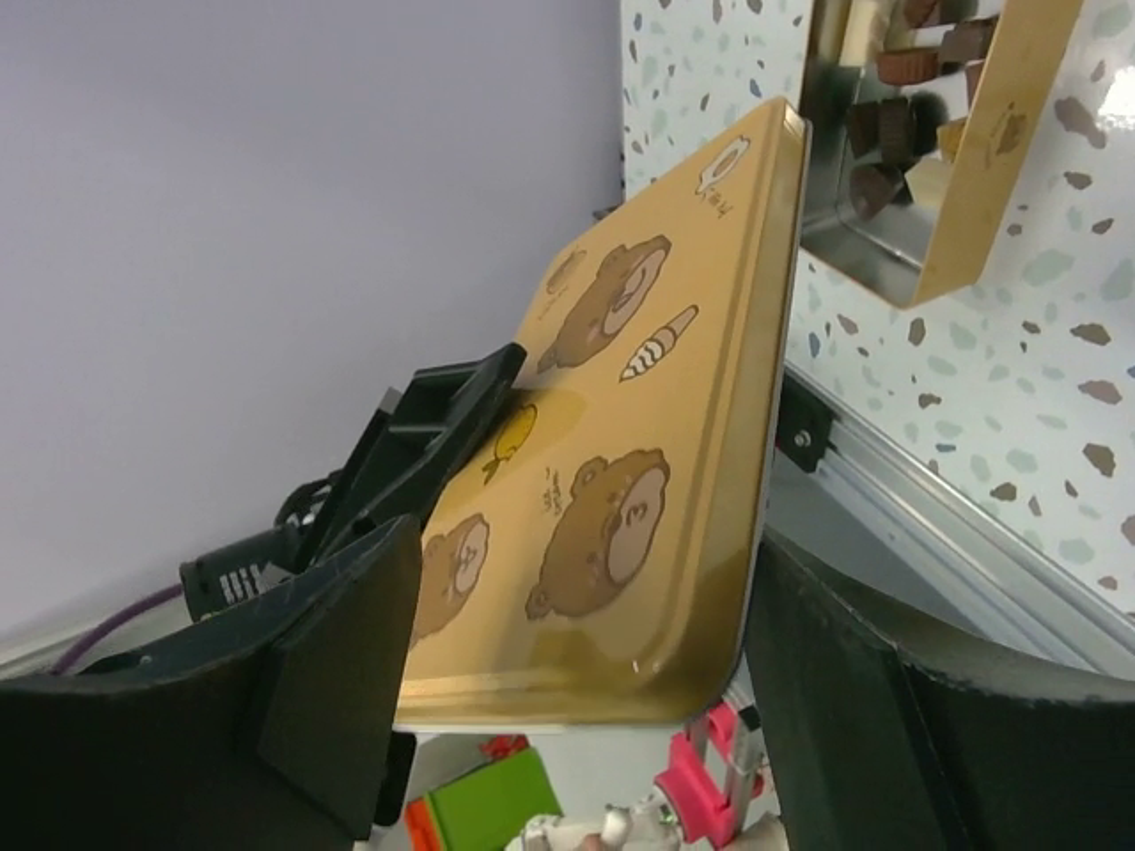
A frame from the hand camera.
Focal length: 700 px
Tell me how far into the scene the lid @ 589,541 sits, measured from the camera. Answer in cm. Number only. 13.9
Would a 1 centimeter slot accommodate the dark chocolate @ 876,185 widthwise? no
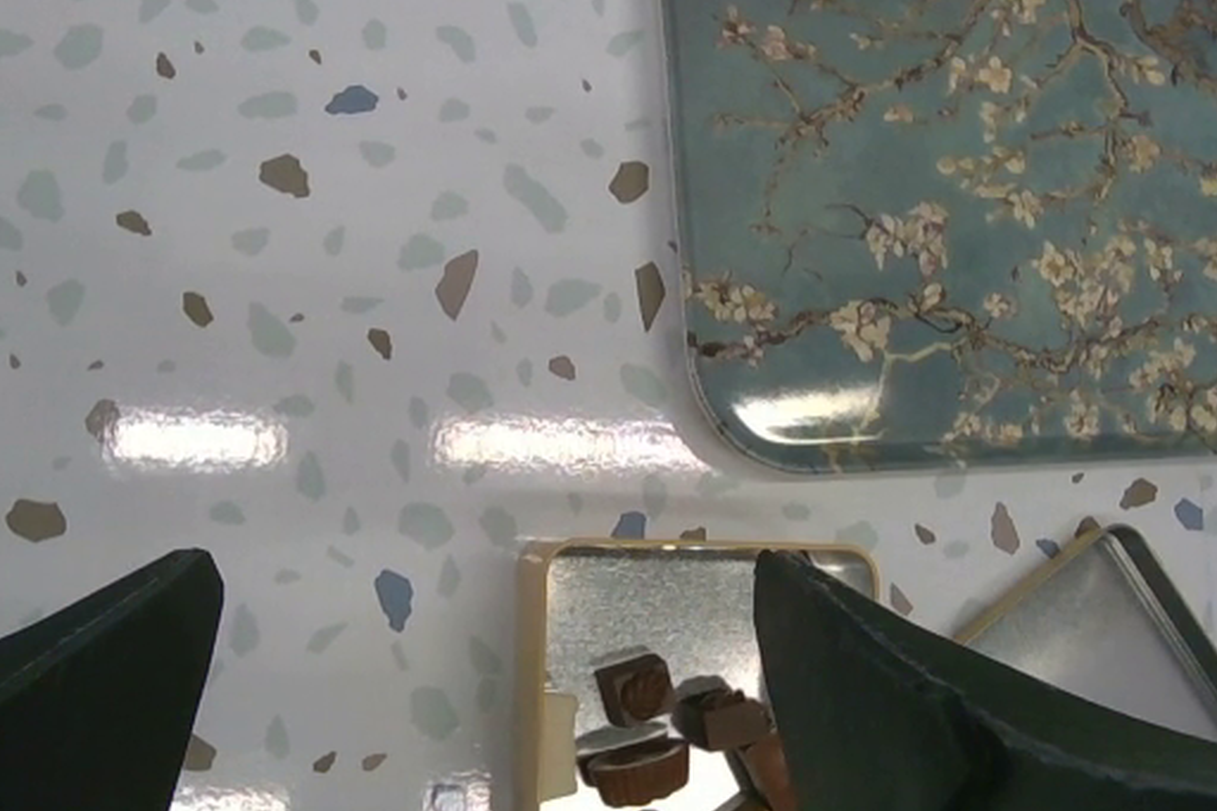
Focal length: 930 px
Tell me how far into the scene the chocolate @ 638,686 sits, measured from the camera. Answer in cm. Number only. 31.9
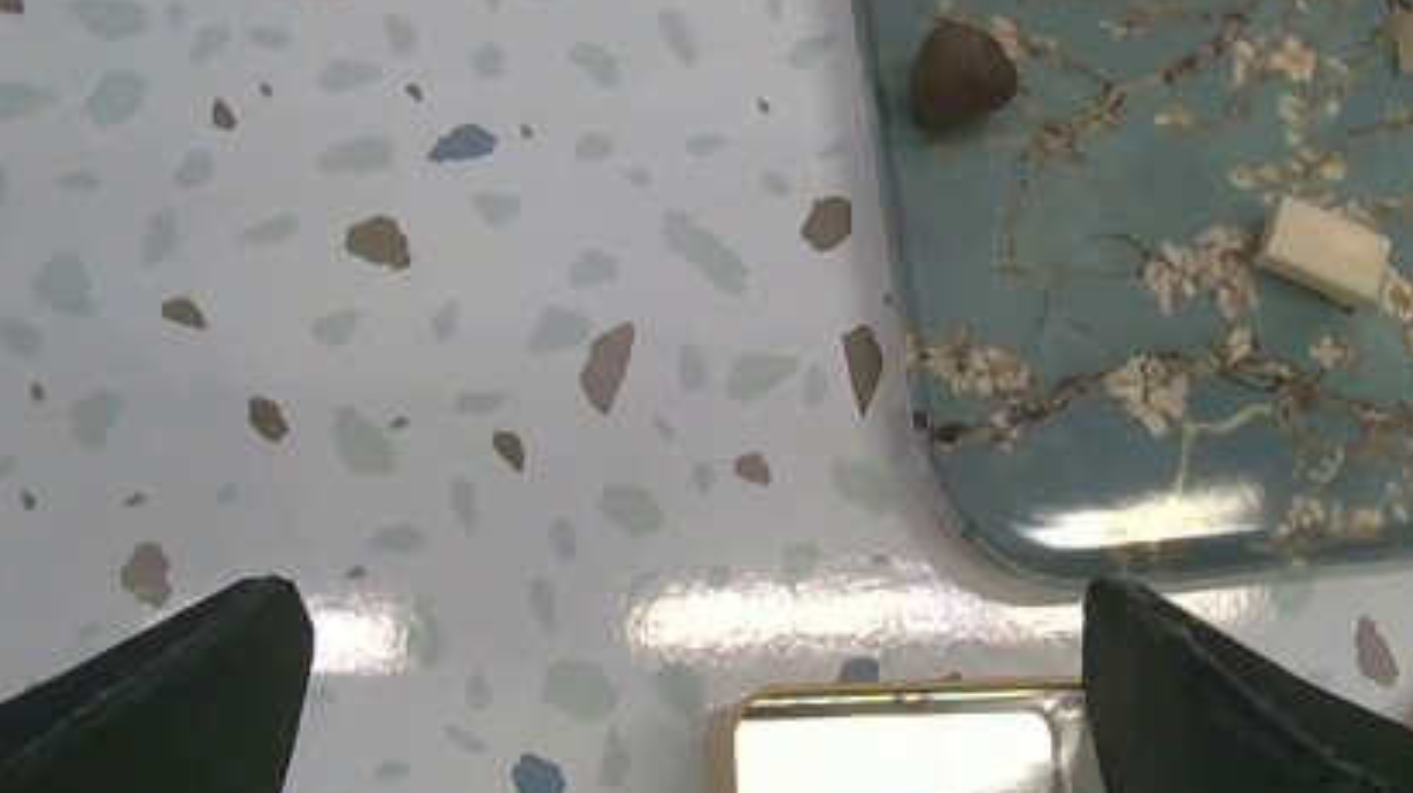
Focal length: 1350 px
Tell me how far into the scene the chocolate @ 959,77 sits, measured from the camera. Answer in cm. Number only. 39.4
